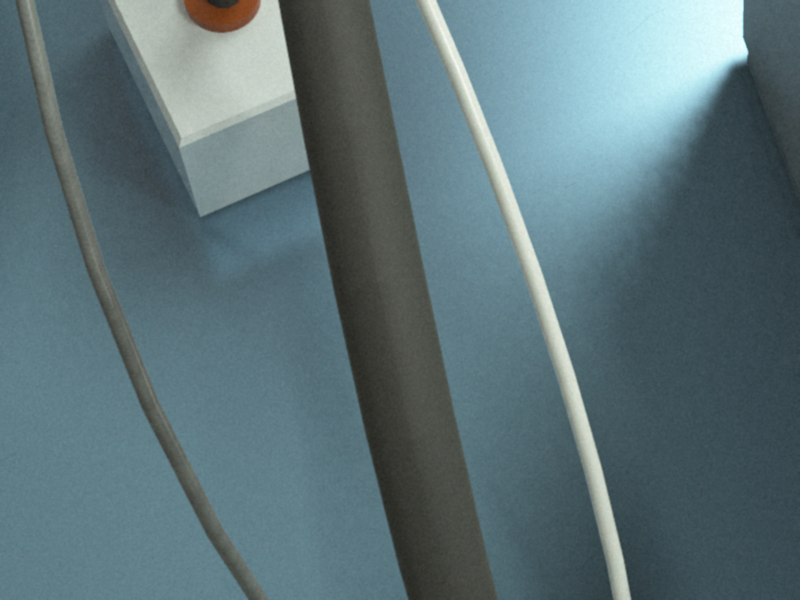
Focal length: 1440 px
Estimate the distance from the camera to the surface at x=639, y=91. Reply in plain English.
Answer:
The surface at x=639, y=91 appears at a camera distance of 558 mm.
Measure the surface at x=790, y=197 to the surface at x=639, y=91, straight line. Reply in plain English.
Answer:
The actual distance between the surface at x=790, y=197 and the surface at x=639, y=91 is close to 70 mm.
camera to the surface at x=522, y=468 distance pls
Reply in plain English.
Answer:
Along the camera's viewing axis, the surface at x=522, y=468 is 505 mm out.
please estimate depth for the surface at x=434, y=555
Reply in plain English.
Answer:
The estimated depth of the surface at x=434, y=555 from the camera is 209 mm.
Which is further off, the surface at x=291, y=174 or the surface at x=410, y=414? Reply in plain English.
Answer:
Of the surface at x=291, y=174 and the surface at x=410, y=414, the camera is farther from the surface at x=291, y=174.
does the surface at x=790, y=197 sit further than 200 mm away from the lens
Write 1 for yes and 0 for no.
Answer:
1
